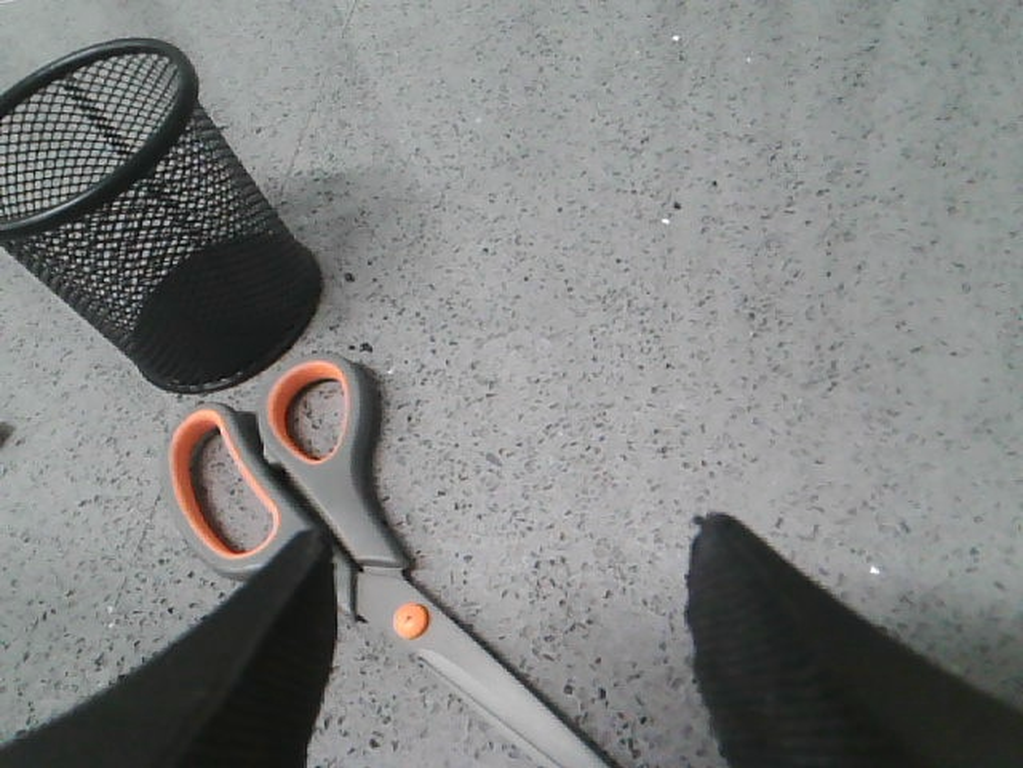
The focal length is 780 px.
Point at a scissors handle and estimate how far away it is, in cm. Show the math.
Pixel: (240, 432)
Opposite edges: (176, 518), (268, 467)
Span in the image = sqrt((268 - 176)^2 + (518 - 467)^2) = 105 px
Real span ≈ 3.4 cm
Distance = focal length * real span / span in the image = 780 * 3.4 / 105 = 25.3 cm
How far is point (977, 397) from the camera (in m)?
0.228
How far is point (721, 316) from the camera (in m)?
0.266
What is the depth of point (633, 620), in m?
0.217
